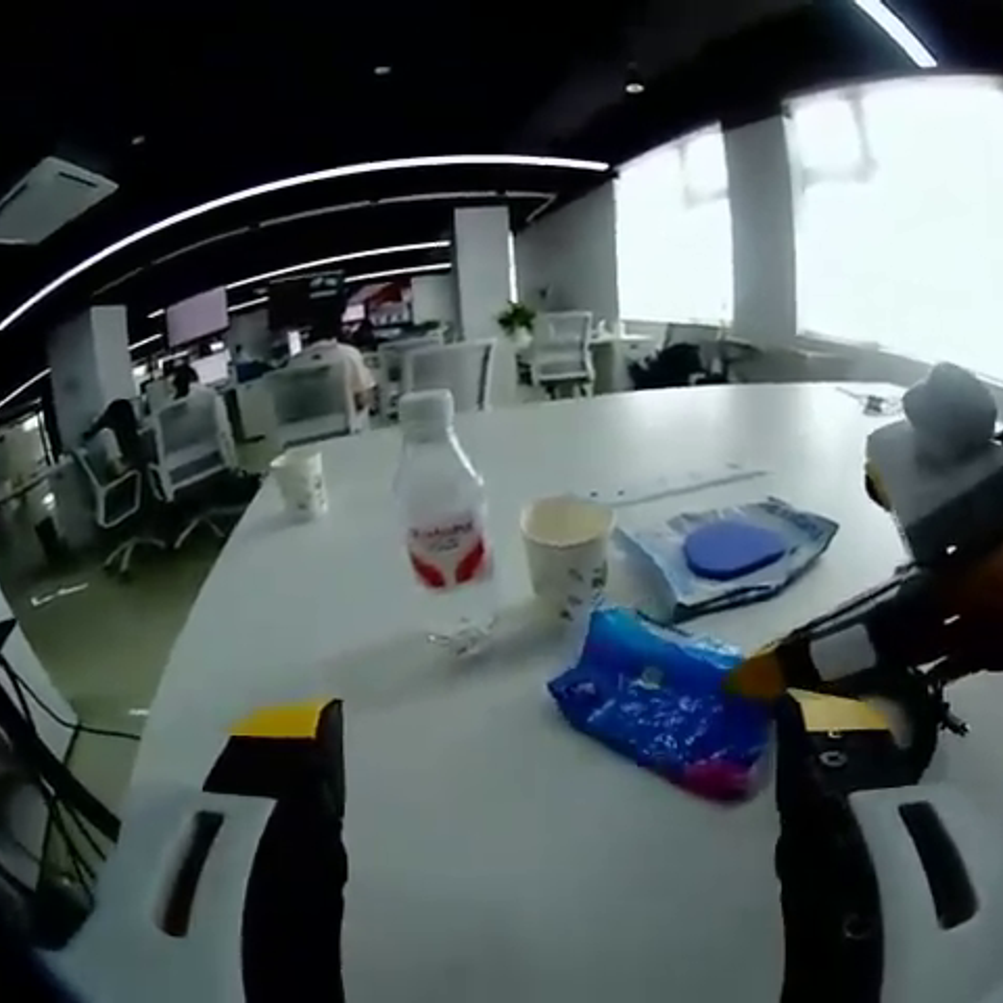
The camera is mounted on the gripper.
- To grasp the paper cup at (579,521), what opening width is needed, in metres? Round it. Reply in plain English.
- The breadth of the paper cup at (579,521) is about 0.05 m.
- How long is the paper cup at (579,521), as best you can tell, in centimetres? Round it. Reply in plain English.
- The overall length of the paper cup at (579,521) works out to 9 cm.
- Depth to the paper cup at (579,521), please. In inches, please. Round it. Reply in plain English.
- The paper cup at (579,521) has a depth from the camera of 13 in.
